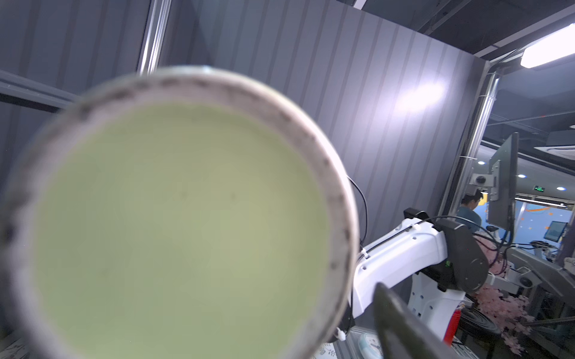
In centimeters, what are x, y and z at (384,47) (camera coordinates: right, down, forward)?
(30.2, -38.2, 62.2)

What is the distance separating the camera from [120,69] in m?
0.51

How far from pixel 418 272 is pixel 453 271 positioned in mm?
59

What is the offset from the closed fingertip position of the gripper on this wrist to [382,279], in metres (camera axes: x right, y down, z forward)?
(0.137, 0.085, 0.195)

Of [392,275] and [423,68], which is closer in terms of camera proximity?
[392,275]

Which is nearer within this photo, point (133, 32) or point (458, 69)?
point (133, 32)

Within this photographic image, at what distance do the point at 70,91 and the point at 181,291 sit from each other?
1.828 feet

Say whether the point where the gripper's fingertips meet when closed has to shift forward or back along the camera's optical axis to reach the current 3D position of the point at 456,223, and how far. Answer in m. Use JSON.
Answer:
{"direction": "forward", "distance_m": 0.214}

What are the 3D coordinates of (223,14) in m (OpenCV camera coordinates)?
(-0.186, -0.448, 0.585)

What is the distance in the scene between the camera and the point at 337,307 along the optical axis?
8.1 cm

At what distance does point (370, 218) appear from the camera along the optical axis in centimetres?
67.2

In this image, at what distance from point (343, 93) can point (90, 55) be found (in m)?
0.63

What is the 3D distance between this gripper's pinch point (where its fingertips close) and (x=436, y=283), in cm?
36.1

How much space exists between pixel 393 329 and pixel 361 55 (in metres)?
0.70

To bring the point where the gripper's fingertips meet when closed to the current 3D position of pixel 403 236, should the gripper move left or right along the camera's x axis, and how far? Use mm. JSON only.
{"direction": "right", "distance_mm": 183}

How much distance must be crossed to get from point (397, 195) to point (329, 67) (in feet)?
1.46

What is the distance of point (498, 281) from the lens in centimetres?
64.8

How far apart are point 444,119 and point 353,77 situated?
334 mm

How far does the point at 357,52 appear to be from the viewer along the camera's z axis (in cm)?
61.8

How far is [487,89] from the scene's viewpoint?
0.64 m

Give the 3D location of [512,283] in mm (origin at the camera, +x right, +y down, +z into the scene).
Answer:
(707, 306, 630)

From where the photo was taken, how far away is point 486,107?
63.9 centimetres

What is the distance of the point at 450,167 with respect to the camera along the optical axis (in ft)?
2.23

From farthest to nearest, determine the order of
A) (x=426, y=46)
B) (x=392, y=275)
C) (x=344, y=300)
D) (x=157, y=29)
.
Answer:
1. (x=426, y=46)
2. (x=157, y=29)
3. (x=392, y=275)
4. (x=344, y=300)

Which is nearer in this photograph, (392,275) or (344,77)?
(392,275)

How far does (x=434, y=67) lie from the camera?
640 mm

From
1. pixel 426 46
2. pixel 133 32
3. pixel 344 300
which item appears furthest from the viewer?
pixel 426 46
